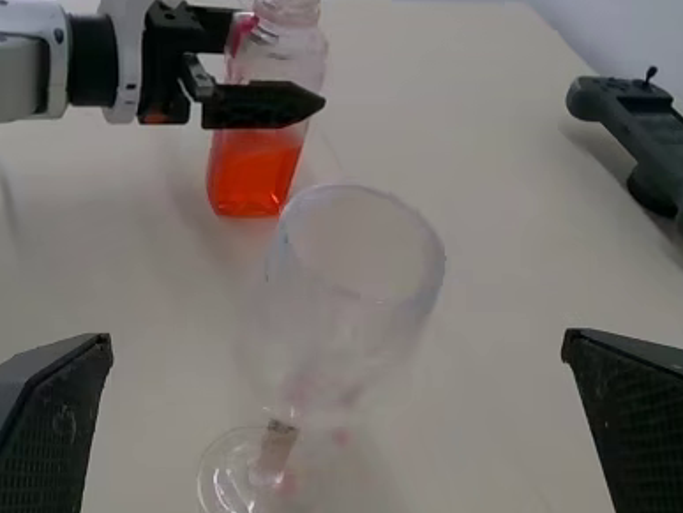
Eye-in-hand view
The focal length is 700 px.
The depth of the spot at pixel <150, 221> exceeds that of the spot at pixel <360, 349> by 218mm.
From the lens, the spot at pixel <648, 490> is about 86mm away.
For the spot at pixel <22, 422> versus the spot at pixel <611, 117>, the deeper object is the spot at pixel <611, 117>.
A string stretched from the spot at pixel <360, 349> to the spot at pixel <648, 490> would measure 155mm.
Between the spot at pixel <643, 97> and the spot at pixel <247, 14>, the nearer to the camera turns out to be the spot at pixel <247, 14>.
